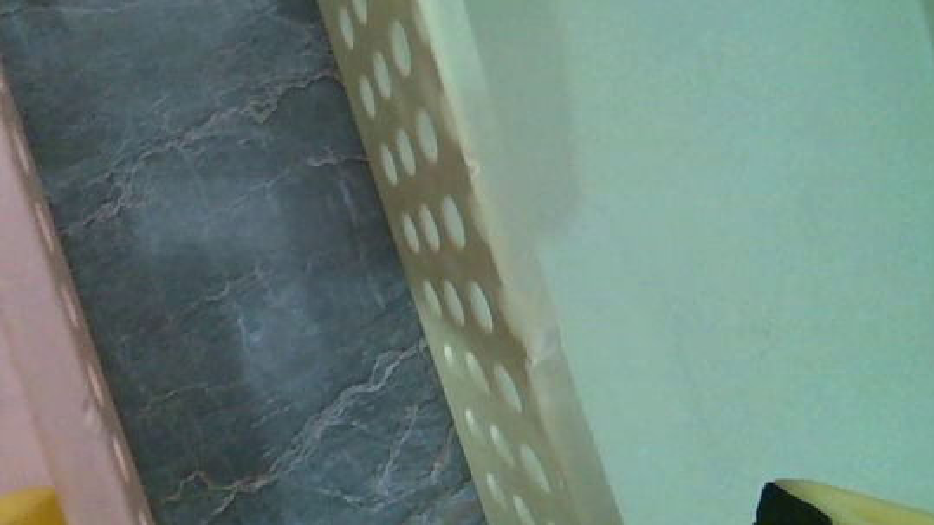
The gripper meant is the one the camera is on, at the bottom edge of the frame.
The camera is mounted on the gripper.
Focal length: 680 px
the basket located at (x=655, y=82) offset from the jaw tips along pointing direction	11.8 cm
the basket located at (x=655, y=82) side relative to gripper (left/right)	right
